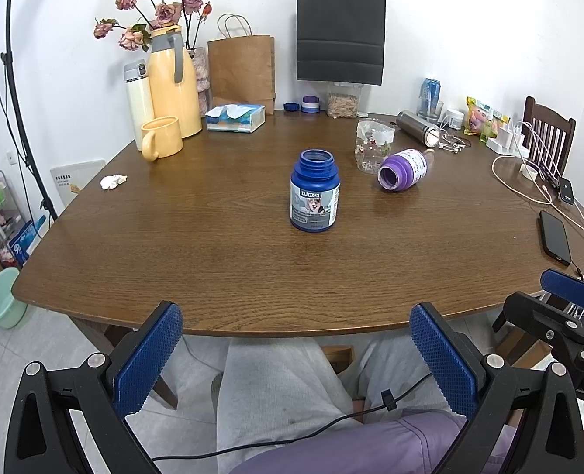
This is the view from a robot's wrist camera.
Next: the point at (321, 109) or the point at (137, 199), which is closer to the camera?
=> the point at (137, 199)
Estimate depth: the point at (193, 308). Give it in cm.
=> 26.3 centimetres
The point at (126, 303) further away than the point at (420, 192)? Reply YES or NO.
=> NO
Depth-wise, the point at (136, 64) or the point at (434, 283): which comes first?
=> the point at (434, 283)
Can you estimate how far the point at (136, 64) is from the point at (193, 308)? Give it in cm.
=> 56.2 centimetres
Calculate the distance from the point at (126, 303) to the point at (420, 192). Give it in cm.
=> 48.9 centimetres
The point at (137, 199) from the point at (434, 283), distance? Give it in cm.
=> 48.0 centimetres
